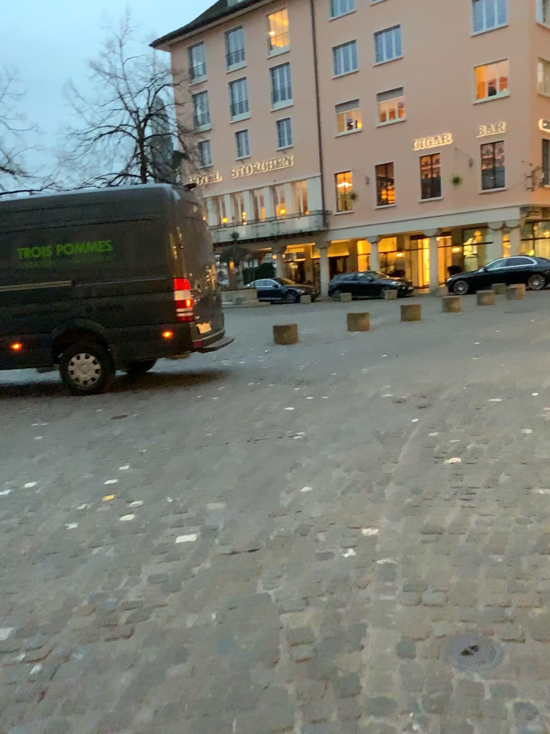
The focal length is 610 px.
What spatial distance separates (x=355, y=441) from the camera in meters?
4.78

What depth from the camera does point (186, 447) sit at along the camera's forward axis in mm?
4996

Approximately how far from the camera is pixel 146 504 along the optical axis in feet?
12.5

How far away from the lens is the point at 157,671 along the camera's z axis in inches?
84.1

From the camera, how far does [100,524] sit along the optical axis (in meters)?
3.55

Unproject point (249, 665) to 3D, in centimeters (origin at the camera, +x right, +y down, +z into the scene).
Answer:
(-9, 107, 212)

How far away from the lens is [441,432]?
189 inches

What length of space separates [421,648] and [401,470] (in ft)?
6.45

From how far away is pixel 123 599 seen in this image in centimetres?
266

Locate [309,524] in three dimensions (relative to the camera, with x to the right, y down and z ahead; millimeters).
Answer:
(193, 896, 3287)

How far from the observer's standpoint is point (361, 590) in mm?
2549

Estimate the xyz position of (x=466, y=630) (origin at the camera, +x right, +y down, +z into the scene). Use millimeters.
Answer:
(701, 986, 2205)

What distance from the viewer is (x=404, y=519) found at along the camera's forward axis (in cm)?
326

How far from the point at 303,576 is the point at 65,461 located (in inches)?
110

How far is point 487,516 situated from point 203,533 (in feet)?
4.97

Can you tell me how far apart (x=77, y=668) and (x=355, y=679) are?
999 mm

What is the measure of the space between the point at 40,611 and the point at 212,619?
79 cm
